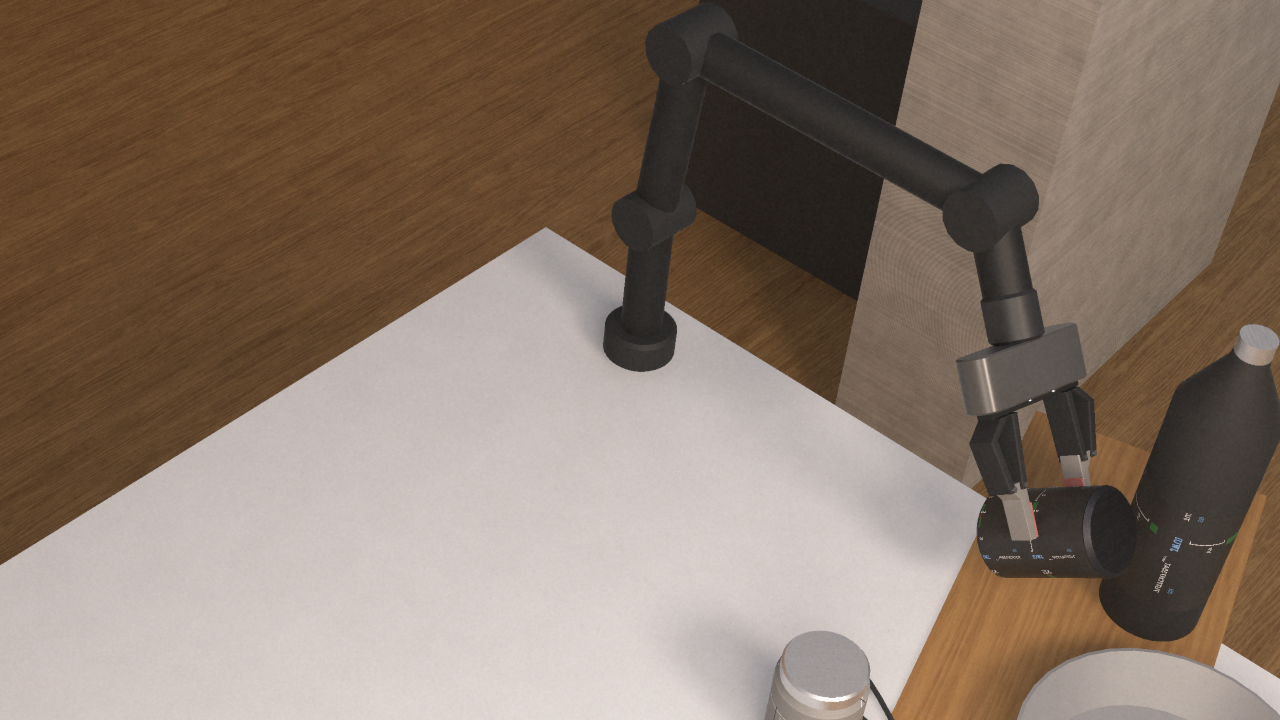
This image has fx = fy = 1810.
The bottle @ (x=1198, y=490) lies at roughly 1.4 meters from the camera.
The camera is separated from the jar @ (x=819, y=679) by 1.4 meters.
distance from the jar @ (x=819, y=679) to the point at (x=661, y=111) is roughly 0.5 meters
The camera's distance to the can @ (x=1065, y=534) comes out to 1.4 meters.
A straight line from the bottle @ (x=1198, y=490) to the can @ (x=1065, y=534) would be 0.1 meters long.
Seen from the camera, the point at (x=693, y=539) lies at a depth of 1.6 meters.
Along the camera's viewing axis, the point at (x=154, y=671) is 1.4 meters out.
